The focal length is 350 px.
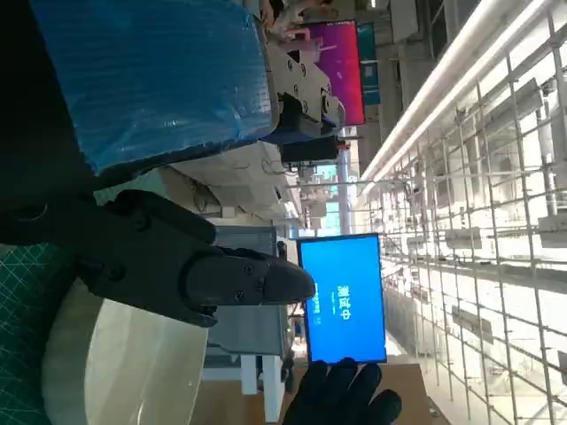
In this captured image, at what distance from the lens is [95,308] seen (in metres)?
0.25

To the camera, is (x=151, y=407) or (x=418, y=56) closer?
(x=151, y=407)

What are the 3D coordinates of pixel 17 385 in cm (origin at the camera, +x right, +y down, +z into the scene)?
(-17.7, 11.4, 23.0)

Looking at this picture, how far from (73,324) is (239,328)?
1.02m

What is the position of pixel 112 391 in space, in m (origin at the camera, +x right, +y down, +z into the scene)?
(-0.164, 0.171, 0.332)

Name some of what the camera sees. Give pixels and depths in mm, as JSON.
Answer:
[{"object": "plate", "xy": [116, 373], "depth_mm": 339}]

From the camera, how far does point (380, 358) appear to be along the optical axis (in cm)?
145.8

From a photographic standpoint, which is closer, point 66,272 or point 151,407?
point 66,272

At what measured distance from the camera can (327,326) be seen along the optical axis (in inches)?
59.29

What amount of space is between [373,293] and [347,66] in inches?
61.48

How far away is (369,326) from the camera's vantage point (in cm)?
148.0

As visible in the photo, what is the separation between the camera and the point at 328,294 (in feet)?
4.99

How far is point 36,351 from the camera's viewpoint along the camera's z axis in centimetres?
25.0

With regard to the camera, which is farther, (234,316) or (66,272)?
(234,316)

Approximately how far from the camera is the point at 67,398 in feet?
0.74

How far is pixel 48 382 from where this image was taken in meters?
0.23

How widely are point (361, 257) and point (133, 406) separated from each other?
1.26m

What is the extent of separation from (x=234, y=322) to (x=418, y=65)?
5029 millimetres
